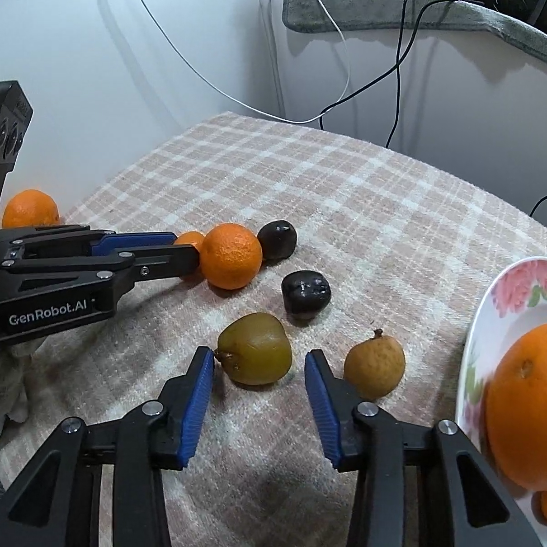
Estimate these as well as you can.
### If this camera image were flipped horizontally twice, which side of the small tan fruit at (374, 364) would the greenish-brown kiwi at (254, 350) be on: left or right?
left

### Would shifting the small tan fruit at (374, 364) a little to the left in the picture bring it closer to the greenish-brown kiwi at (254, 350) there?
yes

